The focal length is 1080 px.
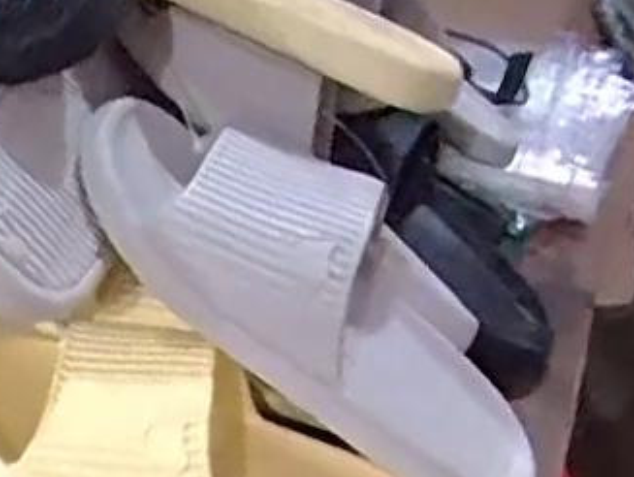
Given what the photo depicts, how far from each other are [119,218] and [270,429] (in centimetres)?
13.1

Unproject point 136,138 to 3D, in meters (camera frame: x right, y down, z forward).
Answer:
(-0.088, -0.048, 0.522)

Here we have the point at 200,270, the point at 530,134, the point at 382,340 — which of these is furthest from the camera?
the point at 530,134

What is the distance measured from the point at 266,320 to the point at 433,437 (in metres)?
0.108

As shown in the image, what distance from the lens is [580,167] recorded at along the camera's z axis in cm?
91.8

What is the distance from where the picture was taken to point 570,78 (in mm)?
1001

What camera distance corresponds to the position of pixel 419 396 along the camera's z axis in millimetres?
534

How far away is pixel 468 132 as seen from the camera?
2.567 ft

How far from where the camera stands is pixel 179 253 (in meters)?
0.477

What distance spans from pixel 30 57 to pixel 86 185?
6.4cm

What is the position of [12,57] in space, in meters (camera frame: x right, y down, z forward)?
(-0.138, -0.082, 0.486)

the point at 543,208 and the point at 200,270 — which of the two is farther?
the point at 543,208

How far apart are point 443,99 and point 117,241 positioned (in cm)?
17.6

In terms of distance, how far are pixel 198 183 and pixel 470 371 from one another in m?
0.186

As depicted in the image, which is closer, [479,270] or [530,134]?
[479,270]

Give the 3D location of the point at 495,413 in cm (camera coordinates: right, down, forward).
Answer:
(9.3, 9.2, 56.8)

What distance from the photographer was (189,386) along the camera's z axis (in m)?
0.469

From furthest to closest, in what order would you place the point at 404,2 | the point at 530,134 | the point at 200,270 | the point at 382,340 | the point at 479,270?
the point at 530,134, the point at 404,2, the point at 479,270, the point at 382,340, the point at 200,270

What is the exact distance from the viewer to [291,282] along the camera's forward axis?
48.0 cm

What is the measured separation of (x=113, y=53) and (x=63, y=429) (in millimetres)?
193

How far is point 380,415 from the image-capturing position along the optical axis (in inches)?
19.98

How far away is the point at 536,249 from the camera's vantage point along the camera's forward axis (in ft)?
2.723

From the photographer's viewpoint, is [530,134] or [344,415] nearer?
[344,415]
